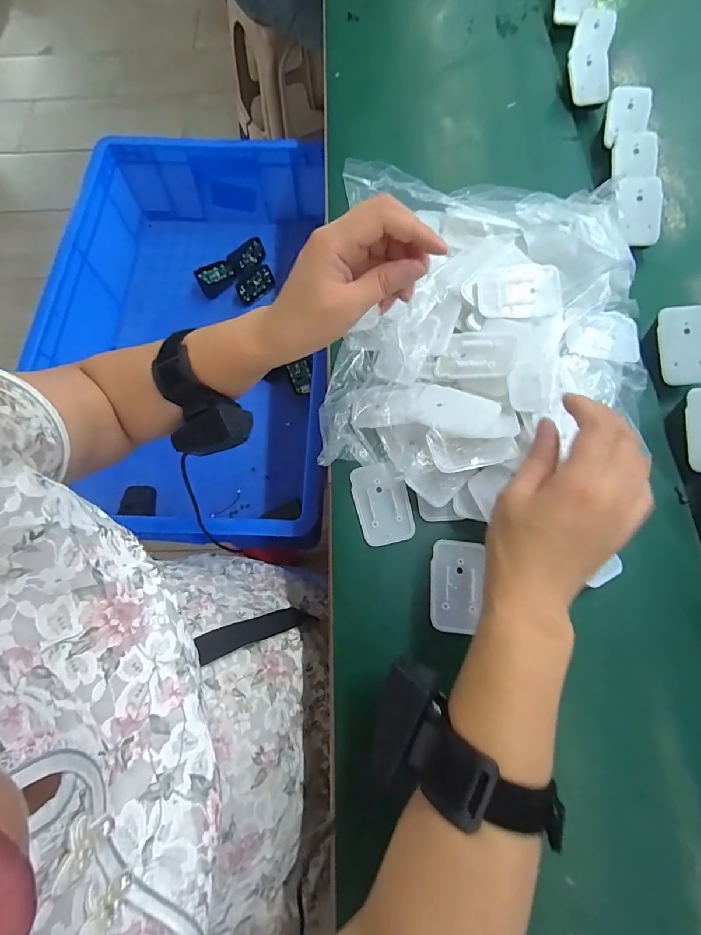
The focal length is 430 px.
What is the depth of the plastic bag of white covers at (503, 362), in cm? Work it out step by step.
Edge pixels: (483, 187), (483, 521)
Physical size ≈ 29.1 cm
Size in the image = 521 - 187 = 334 px
Distance = focal length * physical size / size in the image = 430 * 29.1 / 334 = 37.5 cm
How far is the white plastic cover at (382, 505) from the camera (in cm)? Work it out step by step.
Edge pixels: (373, 464), (391, 544)
Physical size ≈ 7.1 cm
Size in the image = sqrt((391 - 373)^2 + (544 - 464)^2) = 82 px
Distance = focal length * physical size / size in the image = 430 * 7.1 / 82 = 37.2 cm
